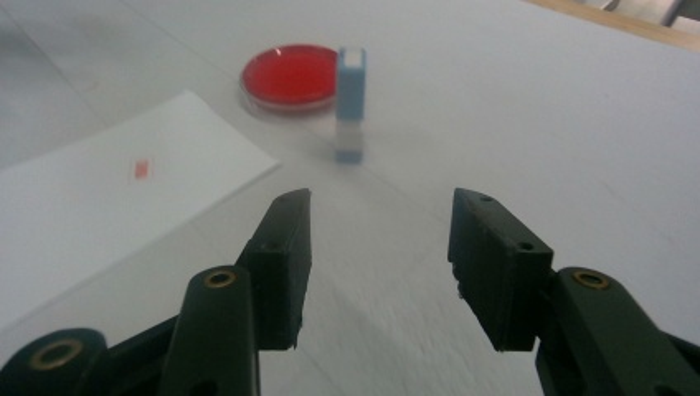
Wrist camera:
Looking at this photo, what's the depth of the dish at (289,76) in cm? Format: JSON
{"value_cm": 25.1}

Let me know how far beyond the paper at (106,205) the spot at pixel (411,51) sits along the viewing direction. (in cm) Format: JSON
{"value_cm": 10.8}

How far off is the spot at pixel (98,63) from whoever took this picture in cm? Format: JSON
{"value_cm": 29.0}

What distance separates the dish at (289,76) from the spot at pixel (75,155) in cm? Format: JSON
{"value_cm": 14.3}

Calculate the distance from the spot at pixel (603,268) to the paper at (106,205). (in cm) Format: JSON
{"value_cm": 25.0}

